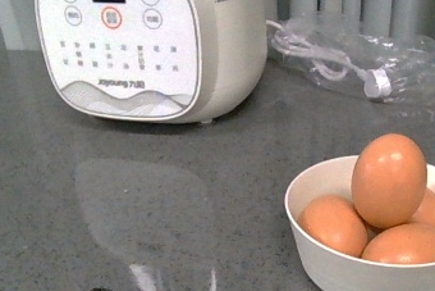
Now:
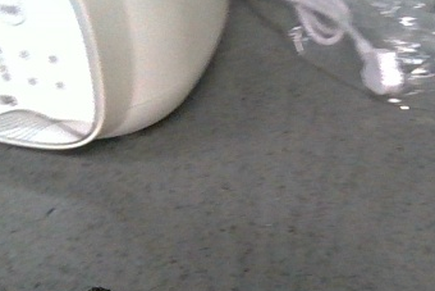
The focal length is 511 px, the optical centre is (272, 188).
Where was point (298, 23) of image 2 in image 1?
[315, 67]
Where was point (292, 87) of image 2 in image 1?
[315, 100]
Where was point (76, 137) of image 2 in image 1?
[180, 108]
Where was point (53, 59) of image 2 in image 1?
[173, 49]
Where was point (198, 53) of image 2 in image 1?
[253, 67]
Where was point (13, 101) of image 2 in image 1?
[143, 85]
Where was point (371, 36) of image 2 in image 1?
[366, 62]
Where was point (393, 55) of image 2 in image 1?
[383, 71]
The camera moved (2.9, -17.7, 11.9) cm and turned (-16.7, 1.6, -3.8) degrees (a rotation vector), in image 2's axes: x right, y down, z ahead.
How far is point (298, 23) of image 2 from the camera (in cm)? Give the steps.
Same point in image 1: (315, 67)
Lens distortion: small
Corrected for the turn = (315, 67) rotated by (16.7, -1.6, 3.8) degrees = (319, -103)
Shift in y = -103 − 23 = -126 px
Pixels from centre = -103 − 188 = -291 px
Depth = (focal length × move down − pixels from centre × move ahead) / shift = (511 × (-17.7) − (-291) × 11.9) / (-126) = (-9044.7 − (-3462.9)) / (-126) = -5581.8 / (-126) = 44.3 cm
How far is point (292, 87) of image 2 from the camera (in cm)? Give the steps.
Same point in image 1: (315, 100)
Lens distortion: small
Corrected for the turn = (315, 100) rotated by (16.7, -1.6, 3.8) degrees = (316, -63)
Shift in y = -63 − 87 = -150 px
Pixels from centre = -63 − 188 = -251 px
Depth = (focal length × move down − pixels from centre × move ahead) / shift = (511 × (-17.7) − (-251) × 11.9) / (-150) = (-9044.7 − (-2986.9)) / (-150) = -6057.8 / (-150) = 40.4 cm
